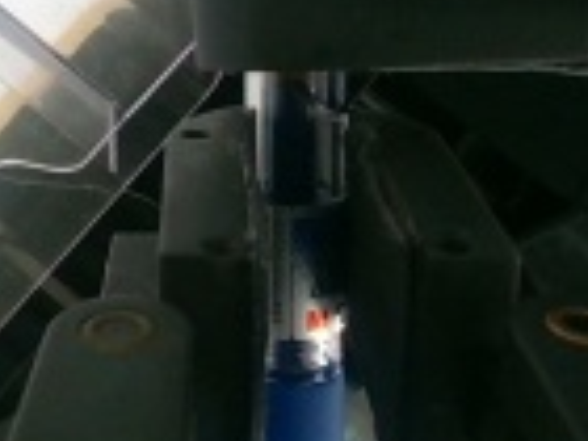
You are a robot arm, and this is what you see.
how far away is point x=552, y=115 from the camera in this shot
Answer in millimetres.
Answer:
1580
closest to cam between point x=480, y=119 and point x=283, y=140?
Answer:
point x=283, y=140
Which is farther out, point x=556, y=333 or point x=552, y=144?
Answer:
point x=552, y=144
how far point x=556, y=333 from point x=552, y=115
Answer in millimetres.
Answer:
1578
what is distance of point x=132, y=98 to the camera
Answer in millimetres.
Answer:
208
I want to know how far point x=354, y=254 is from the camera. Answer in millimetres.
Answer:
90
